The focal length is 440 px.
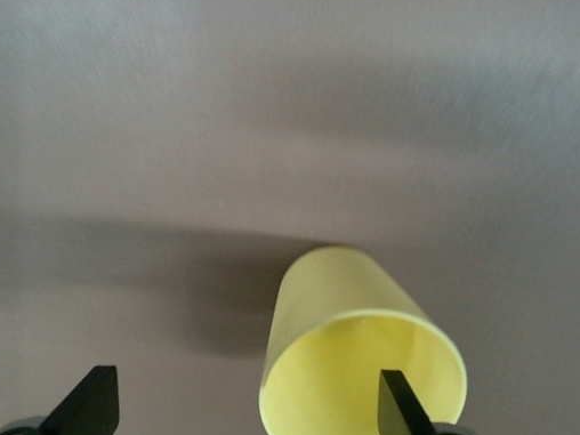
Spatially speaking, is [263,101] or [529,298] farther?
[529,298]

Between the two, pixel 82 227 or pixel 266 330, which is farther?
pixel 266 330

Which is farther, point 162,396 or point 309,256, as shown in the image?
point 162,396

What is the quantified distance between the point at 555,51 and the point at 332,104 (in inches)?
4.04

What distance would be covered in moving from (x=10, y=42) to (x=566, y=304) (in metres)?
0.305

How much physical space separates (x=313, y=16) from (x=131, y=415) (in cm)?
23.5

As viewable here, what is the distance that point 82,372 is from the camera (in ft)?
0.796

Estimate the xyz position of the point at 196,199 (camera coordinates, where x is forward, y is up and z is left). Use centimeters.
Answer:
(21.5, 0.9, 4.5)

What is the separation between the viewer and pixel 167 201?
0.704 feet

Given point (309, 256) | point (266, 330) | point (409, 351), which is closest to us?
point (409, 351)

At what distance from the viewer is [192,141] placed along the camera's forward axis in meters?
0.206

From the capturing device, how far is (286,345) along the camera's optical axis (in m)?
0.149

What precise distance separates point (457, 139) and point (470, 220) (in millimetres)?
43

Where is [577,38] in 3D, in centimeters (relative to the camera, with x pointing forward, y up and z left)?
(20.1, 8.0, -12.8)

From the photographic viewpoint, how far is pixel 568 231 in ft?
0.756

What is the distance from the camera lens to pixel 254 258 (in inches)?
8.90

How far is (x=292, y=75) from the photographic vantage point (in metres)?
0.200

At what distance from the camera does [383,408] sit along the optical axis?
5.68 inches

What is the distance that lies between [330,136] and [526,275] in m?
0.131

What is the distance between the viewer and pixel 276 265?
8.96 inches

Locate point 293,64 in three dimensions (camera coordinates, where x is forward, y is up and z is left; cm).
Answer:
(19.8, 6.8, -0.2)

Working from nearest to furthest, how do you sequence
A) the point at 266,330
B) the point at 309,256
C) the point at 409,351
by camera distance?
1. the point at 409,351
2. the point at 309,256
3. the point at 266,330

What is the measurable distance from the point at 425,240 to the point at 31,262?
0.661 feet
